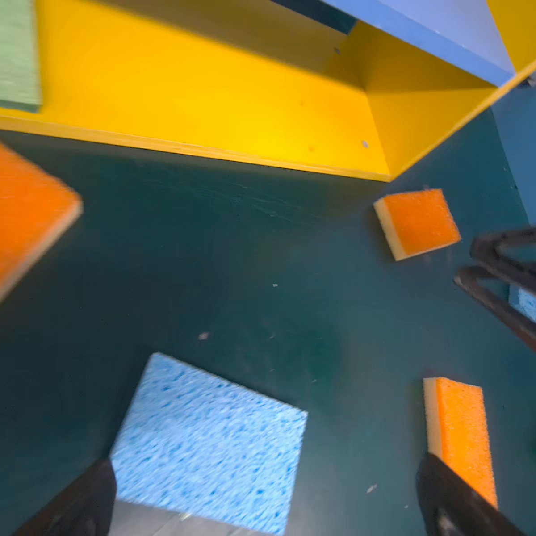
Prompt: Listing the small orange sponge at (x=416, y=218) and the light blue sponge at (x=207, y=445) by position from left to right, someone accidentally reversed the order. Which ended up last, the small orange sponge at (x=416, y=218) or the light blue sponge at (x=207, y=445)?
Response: the light blue sponge

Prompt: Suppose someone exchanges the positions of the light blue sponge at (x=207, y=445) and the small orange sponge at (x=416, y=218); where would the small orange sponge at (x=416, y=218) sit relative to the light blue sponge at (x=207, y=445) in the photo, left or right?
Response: left

